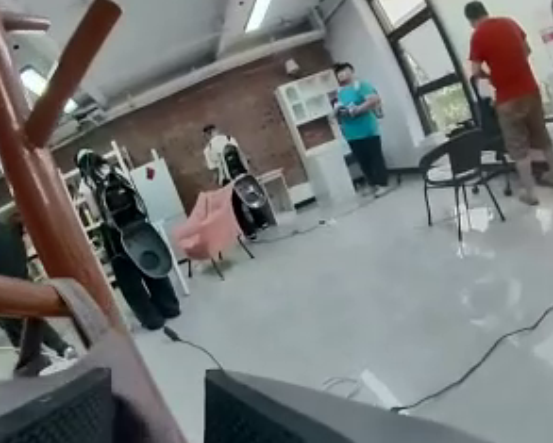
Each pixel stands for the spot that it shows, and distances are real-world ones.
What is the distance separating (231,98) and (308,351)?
3882 millimetres

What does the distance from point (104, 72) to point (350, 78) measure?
3154 mm

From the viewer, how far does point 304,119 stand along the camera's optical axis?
4.557m

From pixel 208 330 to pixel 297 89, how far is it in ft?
12.842

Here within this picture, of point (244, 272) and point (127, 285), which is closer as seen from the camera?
point (127, 285)

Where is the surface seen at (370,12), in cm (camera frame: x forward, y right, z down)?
(380.7, 155.1, -291.6)

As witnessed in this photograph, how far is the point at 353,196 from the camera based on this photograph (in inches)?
169.65

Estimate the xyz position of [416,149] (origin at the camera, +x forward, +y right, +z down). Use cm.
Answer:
(417.3, 201.2, -98.7)

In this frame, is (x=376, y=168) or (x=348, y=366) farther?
(x=376, y=168)

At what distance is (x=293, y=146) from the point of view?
4.648m

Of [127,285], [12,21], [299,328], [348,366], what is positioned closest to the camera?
[12,21]

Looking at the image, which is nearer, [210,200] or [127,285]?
[127,285]

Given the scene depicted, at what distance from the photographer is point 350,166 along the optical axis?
14.836ft

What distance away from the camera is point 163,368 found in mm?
1590

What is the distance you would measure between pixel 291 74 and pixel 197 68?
152.0cm

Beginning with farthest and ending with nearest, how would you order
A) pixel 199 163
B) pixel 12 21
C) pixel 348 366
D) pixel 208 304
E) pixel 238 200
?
pixel 199 163, pixel 238 200, pixel 208 304, pixel 348 366, pixel 12 21

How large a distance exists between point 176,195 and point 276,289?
2172 mm

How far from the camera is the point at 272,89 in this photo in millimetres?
4487

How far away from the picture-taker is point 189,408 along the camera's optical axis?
4.059 ft

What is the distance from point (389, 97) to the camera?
4158 millimetres

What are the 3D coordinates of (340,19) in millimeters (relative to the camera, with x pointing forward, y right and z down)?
(4097, 1171, -3009)

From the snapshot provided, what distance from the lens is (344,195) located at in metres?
4.343

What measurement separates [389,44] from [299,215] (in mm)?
2793
